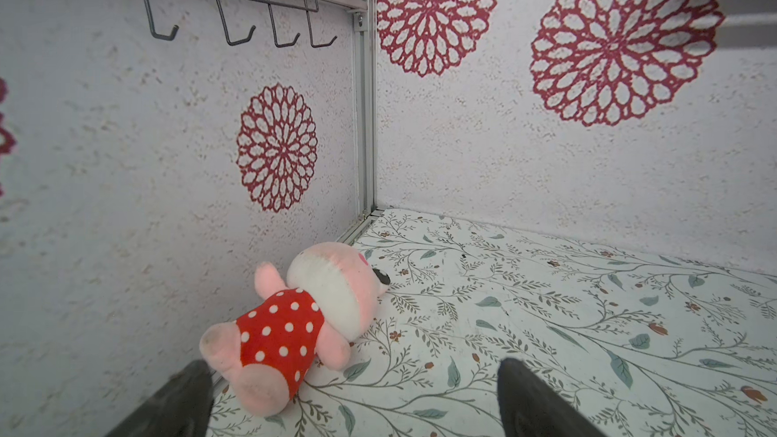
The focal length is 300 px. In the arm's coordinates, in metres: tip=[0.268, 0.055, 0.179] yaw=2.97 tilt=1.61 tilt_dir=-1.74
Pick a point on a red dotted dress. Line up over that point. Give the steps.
Red dotted dress: pixel (281, 327)
Going straight down, the gripper lands: below the picture
Offset right in the picture ≈ -0.073 m
Offset up in the picture ≈ 0.139 m
Picture right, in the arm's axes = (cos(yaw), sin(yaw)) = (cos(2.97), sin(2.97)) = (-0.985, 0.171)
Picture up, in the arm's axes = (-sin(yaw), cos(yaw)) = (-0.171, -0.985)
Move = offset right * picture right + offset up * picture up = -0.073 * (-0.985, 0.171) + 0.139 * (-0.171, -0.985) = (0.048, -0.149) m
New position = tip + move = (0.268, 0.055) + (0.048, -0.149) = (0.316, -0.094) m
Distance to move = sqrt(0.048^2 + (-0.149)^2) = 0.157 m
Lined up to begin with (within 0.02 m)? 0.157 >= 0.02, so no
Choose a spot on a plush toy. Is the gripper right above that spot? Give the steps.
Plush toy: pixel (317, 312)
Going straight down, the gripper lands: below the picture
Offset right in the picture ≈ -0.044 m
Offset up in the picture ≈ 0.160 m
Picture right, in the arm's axes = (cos(yaw), sin(yaw)) = (cos(2.97), sin(2.97)) = (-0.985, 0.171)
Picture up, in the arm's axes = (-sin(yaw), cos(yaw)) = (-0.171, -0.985)
Move = offset right * picture right + offset up * picture up = -0.044 * (-0.985, 0.171) + 0.160 * (-0.171, -0.985) = (0.016, -0.165) m
New position = tip + move = (0.268, 0.055) + (0.016, -0.165) = (0.284, -0.110) m
Distance to move = sqrt(0.016^2 + (-0.165)^2) = 0.166 m
Lined up (within 0.02 m)? 0.166 >= 0.02, so no
